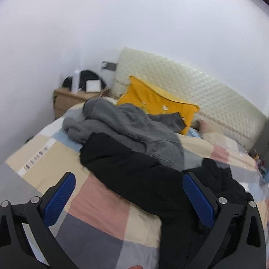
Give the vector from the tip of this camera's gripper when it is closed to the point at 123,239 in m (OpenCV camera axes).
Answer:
(-0.019, 0.245, 0.122)

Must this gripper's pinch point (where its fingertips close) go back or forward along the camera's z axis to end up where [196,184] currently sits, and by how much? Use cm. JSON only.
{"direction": "back", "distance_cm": 4.1}

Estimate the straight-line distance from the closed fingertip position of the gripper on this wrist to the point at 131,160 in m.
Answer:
0.303

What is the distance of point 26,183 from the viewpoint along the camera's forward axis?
0.928 feet

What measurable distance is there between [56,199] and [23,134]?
1085mm

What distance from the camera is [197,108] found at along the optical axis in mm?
946

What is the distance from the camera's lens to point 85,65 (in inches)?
46.62

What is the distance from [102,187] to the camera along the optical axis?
1.279 ft

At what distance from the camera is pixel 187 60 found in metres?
0.933

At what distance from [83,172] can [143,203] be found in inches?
9.19

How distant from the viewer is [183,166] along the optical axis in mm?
528

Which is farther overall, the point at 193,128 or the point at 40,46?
the point at 193,128

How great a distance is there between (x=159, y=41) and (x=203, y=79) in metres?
0.526

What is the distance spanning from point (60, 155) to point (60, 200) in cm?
43.1

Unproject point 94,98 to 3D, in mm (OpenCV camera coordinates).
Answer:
(-219, -199, 663)

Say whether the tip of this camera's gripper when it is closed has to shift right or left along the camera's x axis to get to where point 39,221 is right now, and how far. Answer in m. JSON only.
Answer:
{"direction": "left", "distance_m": 0.046}

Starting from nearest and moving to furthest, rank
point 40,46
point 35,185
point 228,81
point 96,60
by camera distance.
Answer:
point 35,185
point 40,46
point 228,81
point 96,60

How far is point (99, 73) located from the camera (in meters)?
1.204

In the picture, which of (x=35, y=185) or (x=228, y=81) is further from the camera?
(x=228, y=81)

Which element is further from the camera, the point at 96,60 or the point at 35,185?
the point at 96,60

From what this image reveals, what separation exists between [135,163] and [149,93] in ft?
2.296

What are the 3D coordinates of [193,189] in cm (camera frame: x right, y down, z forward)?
(4.9, 4.5, 8.9)

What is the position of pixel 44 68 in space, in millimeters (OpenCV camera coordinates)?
(-718, -537, 730)

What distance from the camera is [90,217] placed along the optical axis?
289 millimetres

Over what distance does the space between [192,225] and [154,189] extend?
0.621ft

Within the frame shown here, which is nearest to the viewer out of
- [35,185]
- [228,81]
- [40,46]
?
[35,185]

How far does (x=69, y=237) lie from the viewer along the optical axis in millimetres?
217
